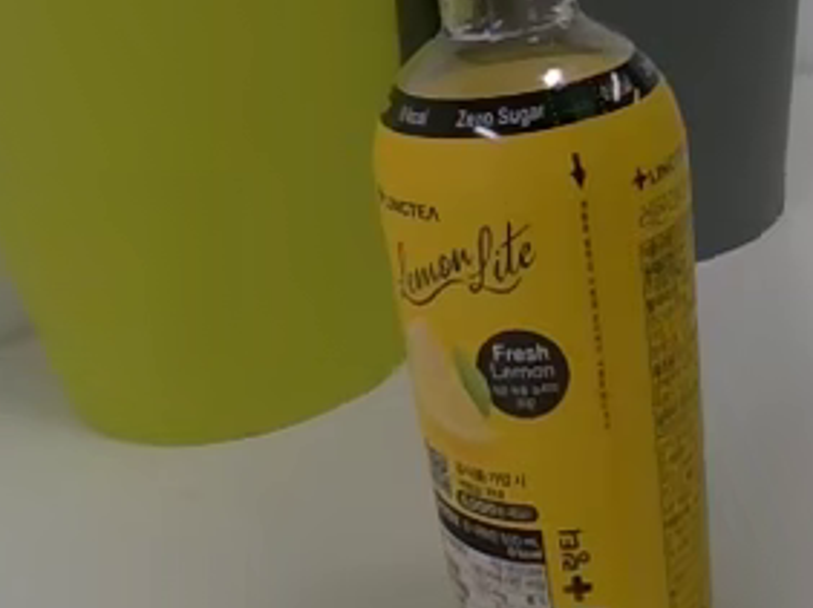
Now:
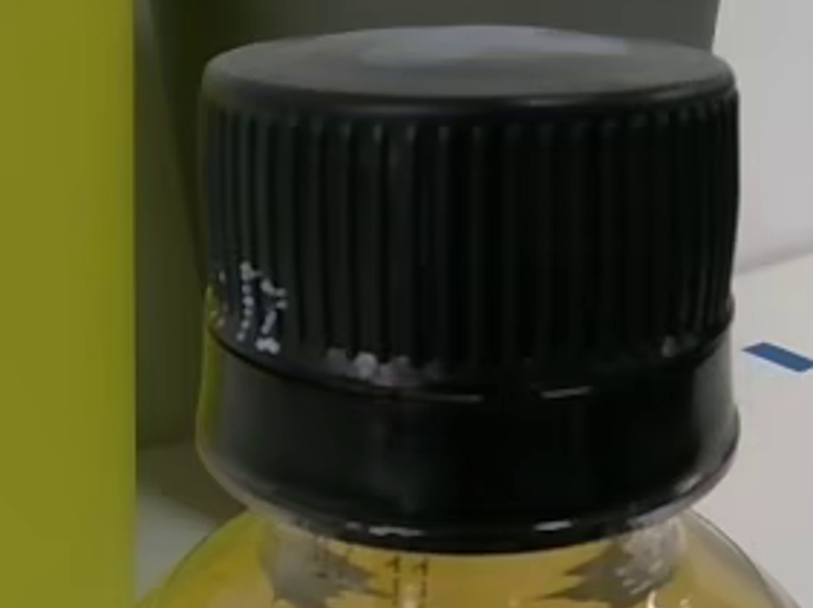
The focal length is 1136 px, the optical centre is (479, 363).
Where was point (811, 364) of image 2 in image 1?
out of view
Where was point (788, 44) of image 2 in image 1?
out of view
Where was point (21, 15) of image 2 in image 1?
out of view
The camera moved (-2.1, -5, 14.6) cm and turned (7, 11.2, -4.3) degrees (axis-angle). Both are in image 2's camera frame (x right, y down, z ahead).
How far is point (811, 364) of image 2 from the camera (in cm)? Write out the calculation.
In image 1: out of view, so can't triangulate
Depth ≈ 57.5 cm
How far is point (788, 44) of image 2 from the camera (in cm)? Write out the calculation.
In image 1: out of view, so can't triangulate
Depth ≈ 66.9 cm
